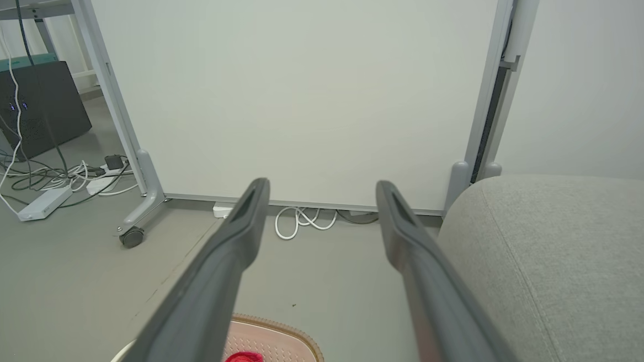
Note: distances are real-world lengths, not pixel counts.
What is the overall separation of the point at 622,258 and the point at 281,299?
1.961 ft

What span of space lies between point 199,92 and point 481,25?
0.693m

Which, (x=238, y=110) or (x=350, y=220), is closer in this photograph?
(x=238, y=110)

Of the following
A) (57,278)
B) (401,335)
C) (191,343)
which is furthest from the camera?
(57,278)

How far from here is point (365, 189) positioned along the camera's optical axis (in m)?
0.791

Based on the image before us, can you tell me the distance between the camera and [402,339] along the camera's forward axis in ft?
1.830

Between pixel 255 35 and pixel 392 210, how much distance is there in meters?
0.667

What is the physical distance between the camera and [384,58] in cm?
60.4

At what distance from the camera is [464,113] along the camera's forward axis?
63.6 cm

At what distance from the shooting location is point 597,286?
9.18 inches

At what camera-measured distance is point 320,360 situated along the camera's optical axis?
383 mm

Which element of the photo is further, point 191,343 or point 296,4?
point 296,4

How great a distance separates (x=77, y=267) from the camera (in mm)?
759

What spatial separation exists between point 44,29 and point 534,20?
2.309m

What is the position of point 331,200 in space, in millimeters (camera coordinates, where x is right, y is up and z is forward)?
(28, -60, 833)

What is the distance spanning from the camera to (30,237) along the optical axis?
34.56 inches

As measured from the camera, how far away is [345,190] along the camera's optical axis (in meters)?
0.805

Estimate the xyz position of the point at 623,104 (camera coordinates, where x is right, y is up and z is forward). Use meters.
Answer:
(0.675, 0.170, 0.558)

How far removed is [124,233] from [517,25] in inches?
44.65

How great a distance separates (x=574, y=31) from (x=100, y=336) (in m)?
1.195

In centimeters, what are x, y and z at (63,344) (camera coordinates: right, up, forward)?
(-56.5, -35.8, 56.8)

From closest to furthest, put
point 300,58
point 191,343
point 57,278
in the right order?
point 191,343
point 300,58
point 57,278
